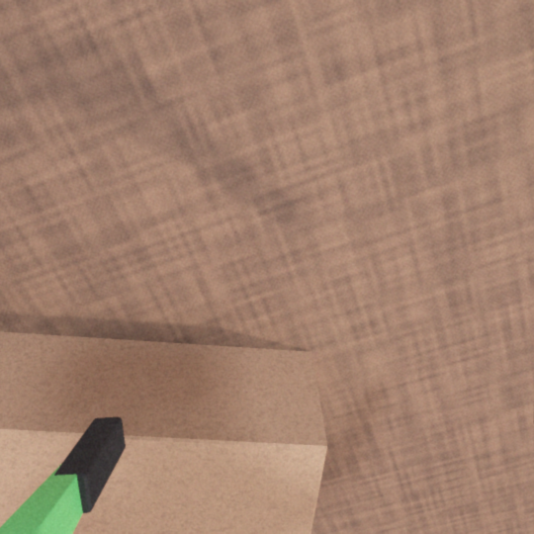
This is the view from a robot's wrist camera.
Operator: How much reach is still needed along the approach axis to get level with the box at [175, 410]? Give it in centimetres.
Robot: approx. 4.6 centimetres
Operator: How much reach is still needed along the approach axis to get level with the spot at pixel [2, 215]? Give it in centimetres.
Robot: approx. 7.2 centimetres
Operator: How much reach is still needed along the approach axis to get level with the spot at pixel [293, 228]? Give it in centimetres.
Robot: approx. 7.5 centimetres
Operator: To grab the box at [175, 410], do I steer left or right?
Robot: left
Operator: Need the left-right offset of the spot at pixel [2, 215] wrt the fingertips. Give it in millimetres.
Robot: left by 116 millimetres
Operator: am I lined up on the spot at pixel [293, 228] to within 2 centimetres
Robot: no
